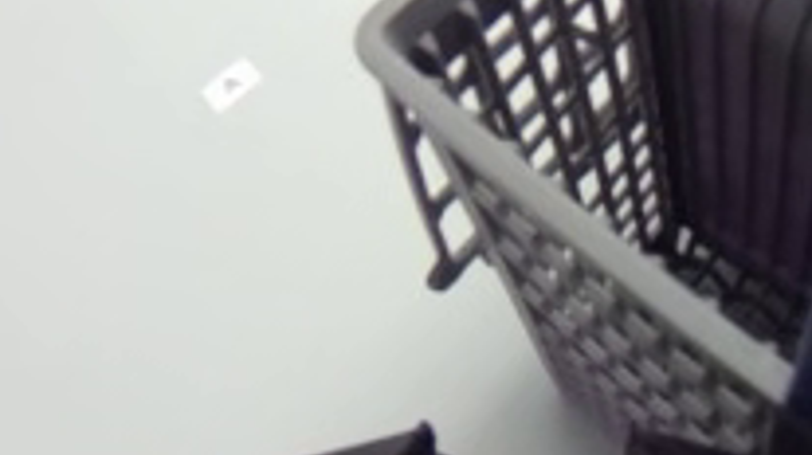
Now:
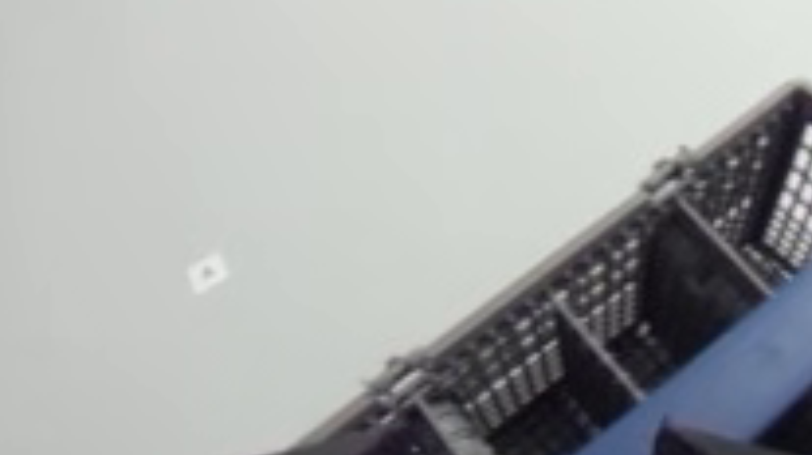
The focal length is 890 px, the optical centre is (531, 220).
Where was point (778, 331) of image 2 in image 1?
moved
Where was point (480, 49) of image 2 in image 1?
out of view
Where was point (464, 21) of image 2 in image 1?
out of view
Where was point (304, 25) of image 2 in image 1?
out of view
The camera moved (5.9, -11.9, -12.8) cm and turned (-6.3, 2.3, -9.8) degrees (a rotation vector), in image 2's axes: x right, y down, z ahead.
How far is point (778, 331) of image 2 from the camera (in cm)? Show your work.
Match in image 1: it moved, so can't triangulate
Depth by eye ≈ 14.0 cm
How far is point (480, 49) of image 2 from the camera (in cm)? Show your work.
Match in image 1: out of view, so can't triangulate
Depth by eye ≈ 44.2 cm
